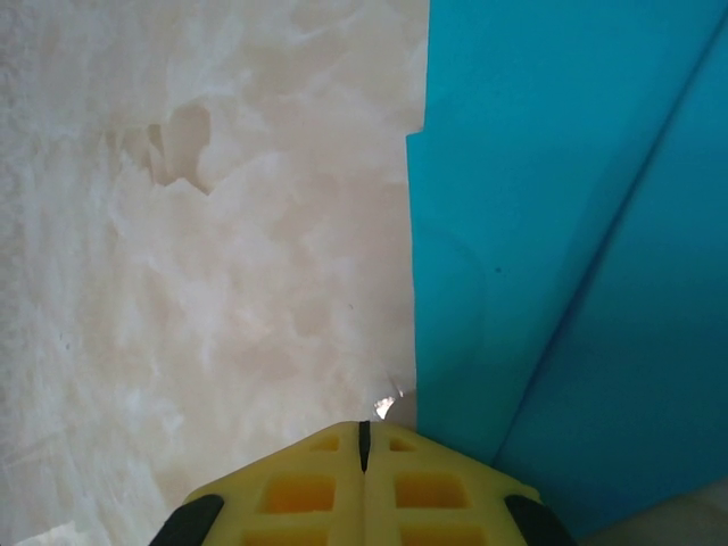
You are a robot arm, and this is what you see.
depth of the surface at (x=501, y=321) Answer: Roughly 7.7 centimetres.
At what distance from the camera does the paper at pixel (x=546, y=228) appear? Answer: 7.2 centimetres, roughly.
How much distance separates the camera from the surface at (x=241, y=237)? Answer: I'd say 12.4 centimetres.
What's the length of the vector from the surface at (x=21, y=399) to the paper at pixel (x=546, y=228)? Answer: roughly 31.2 centimetres
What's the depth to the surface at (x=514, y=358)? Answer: It's 7.6 centimetres away.
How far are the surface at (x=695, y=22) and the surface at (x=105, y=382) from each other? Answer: Roughly 21.2 centimetres in a straight line.
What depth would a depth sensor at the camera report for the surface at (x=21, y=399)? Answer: I'd estimate 26.3 centimetres.
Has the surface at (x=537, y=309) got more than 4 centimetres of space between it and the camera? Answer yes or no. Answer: yes
